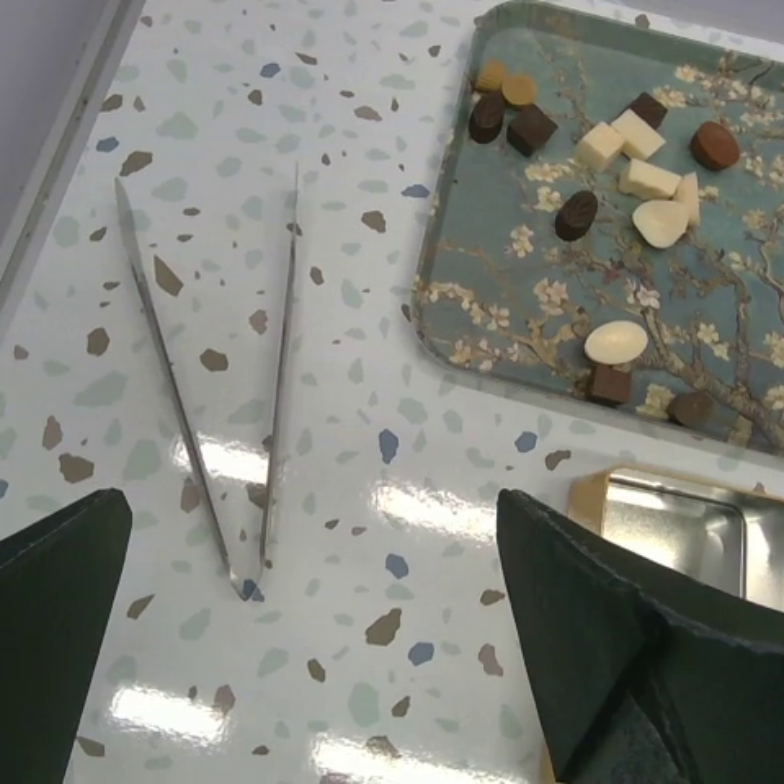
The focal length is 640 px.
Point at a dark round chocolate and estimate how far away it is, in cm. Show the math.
Pixel: (575, 216)
Edges: (562, 237), (592, 192)
Size in the image = sqrt((592 - 562)^2 + (237 - 192)^2) = 54 px
True size ≈ 3.7 cm
Distance = focal length * true size / size in the image = 640 * 3.7 / 54 = 43.9 cm
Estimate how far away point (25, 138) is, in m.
0.444
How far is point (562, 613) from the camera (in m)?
0.106
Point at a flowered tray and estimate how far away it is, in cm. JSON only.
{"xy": [747, 311], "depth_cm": 43.4}
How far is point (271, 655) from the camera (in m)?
0.365
